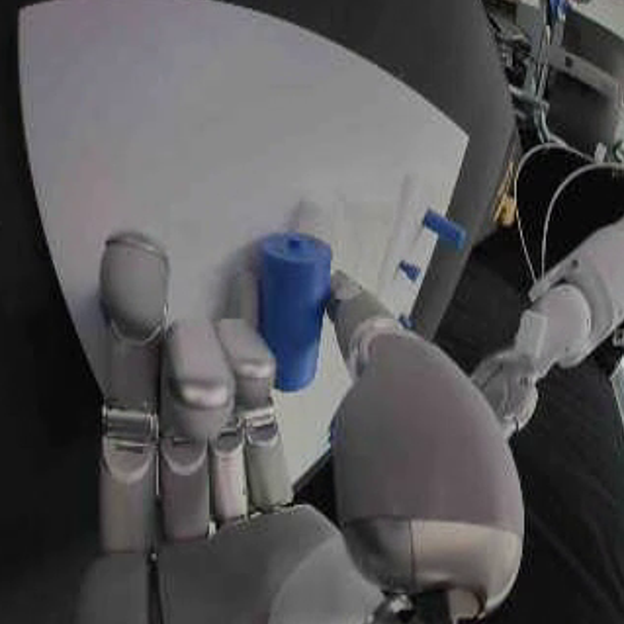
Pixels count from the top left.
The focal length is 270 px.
What's the distance to the surface at x=186, y=116 from the camera position?
77 mm
How far off is the cylinder seen at x=294, y=304 from whoever took this picture?
118 mm
The surface at x=380, y=141 further away than the board seen at x=141, y=104? (yes/no)
yes
Distance from the cylinder seen at x=294, y=304 to the surface at x=468, y=317?
1879 mm
Distance to the surface at x=331, y=163 exceeds distance to the surface at x=102, y=208 by how much?
70 mm
For this image, determine the depth of the surface at x=333, y=222.
148 mm
Which has the larger depth value, the surface at x=468, y=317 or the surface at x=100, y=341?
the surface at x=468, y=317
